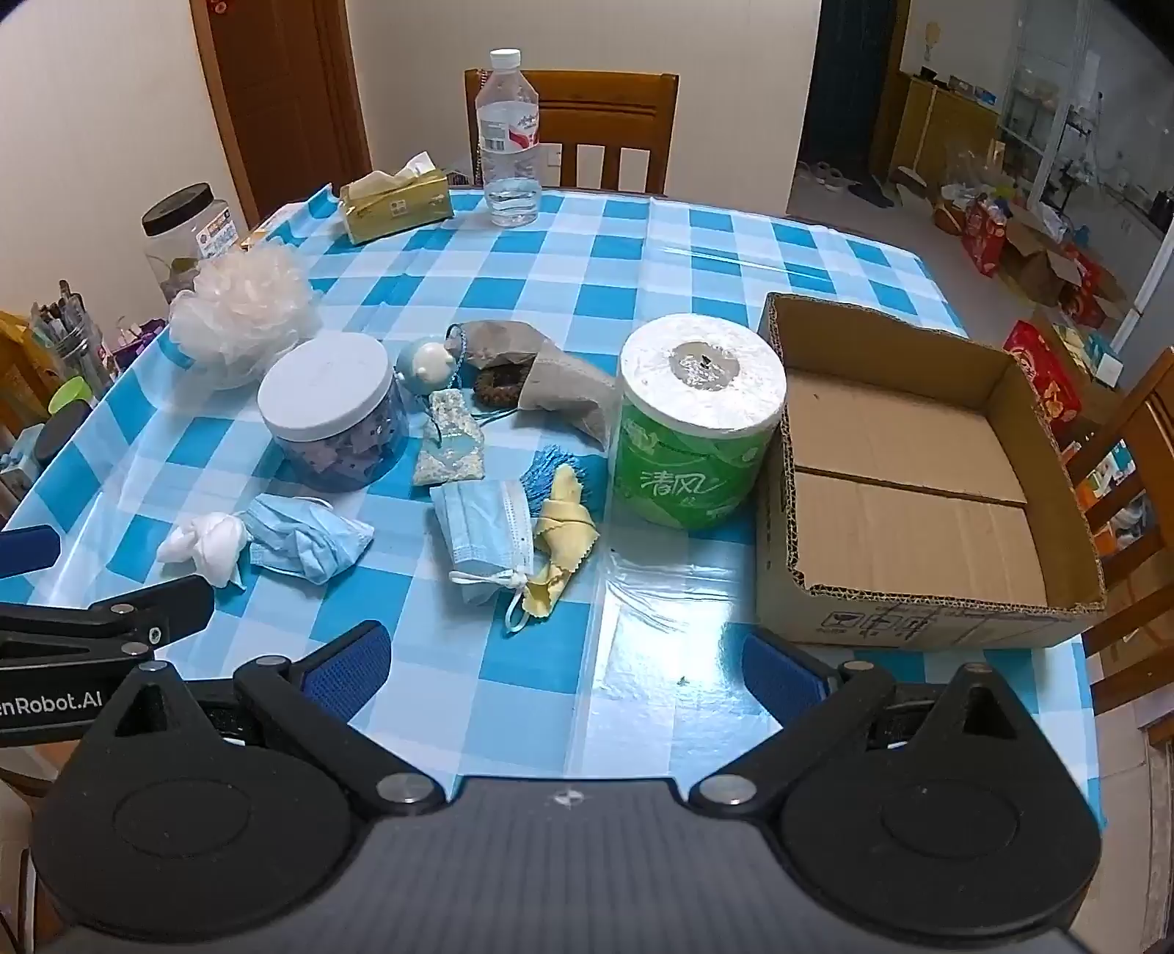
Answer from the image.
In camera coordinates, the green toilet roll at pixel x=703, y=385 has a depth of 28.2cm.
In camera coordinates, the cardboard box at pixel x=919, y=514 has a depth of 33.3cm.
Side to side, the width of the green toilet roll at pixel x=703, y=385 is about 8.4cm.
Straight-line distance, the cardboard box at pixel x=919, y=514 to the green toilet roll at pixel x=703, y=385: 19.8cm.
